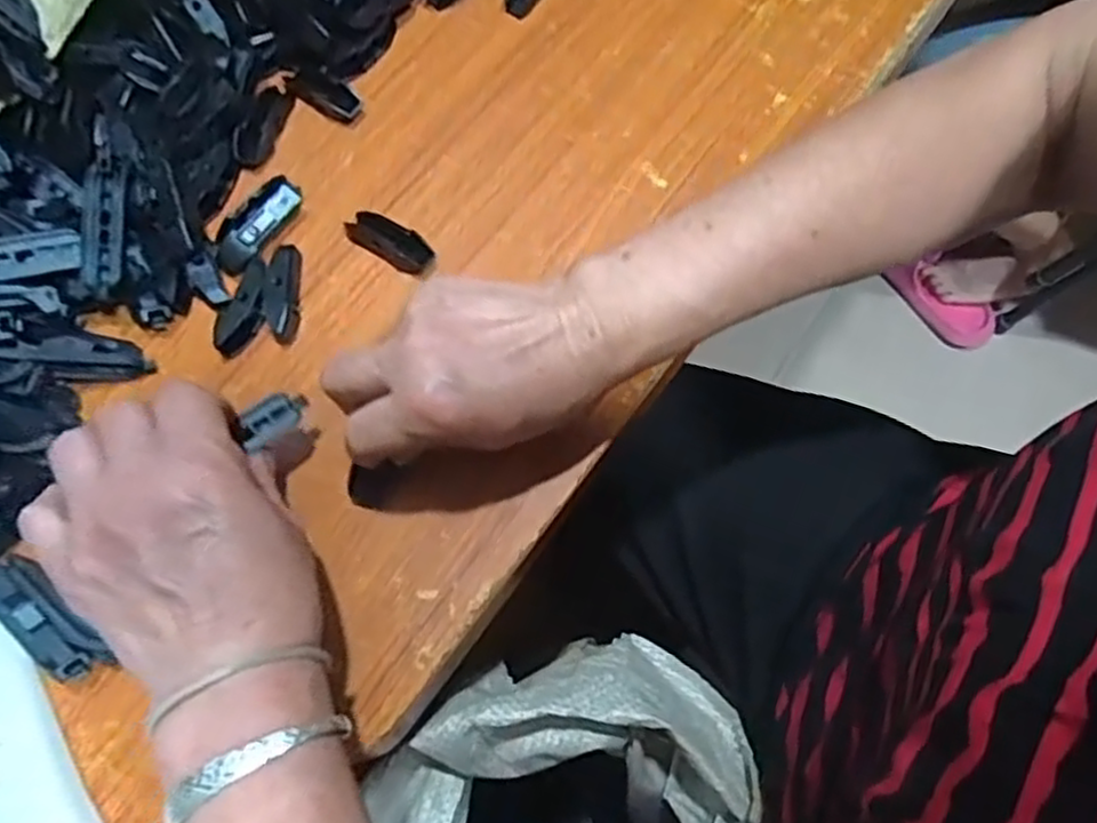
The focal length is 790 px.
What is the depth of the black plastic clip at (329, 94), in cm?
45.3
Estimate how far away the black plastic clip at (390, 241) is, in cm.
42.6
